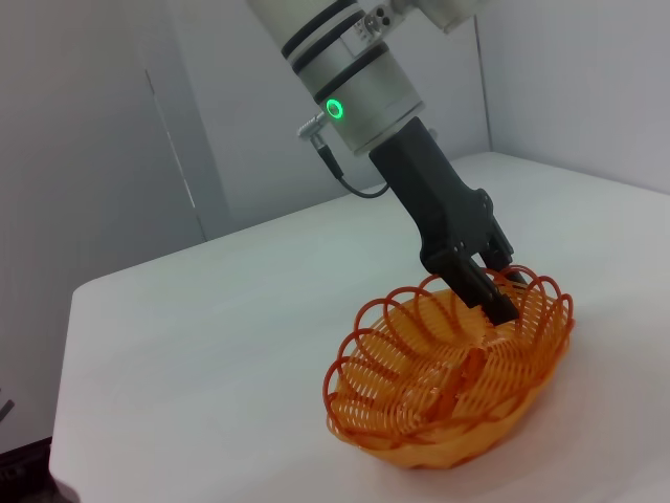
Let me know whether the point at (72,353) is farther from the camera than 10 in.
Yes.
Which is at less depth: the point at (495,482) or the point at (583,140)? Reply in plain English.
Looking at the point at (495,482) and the point at (583,140), the camera sits closer to the point at (495,482).
Depth-wise, the point at (290,43) or the point at (74,267): which comes first? Reply in plain English.
Comparing the point at (290,43) and the point at (74,267), the smaller distance from the camera belongs to the point at (290,43).
Any idea how far the point at (72,353) is from the point at (74,267)? No need to be exact. Reply in plain English.
Straight-line distance, the point at (72,353) to the point at (74,267): 23 in.
Estimate depth: the point at (325,246). No need to be exact. Reply in plain English.
The z-distance from the camera to the point at (325,246) is 28 in.
What is the distance between the point at (625,45) and the point at (583,140), measured point to point? No need to be exact. Reply in plain English.
A straight line from the point at (625,45) to the point at (583,140) would be 5 in long.
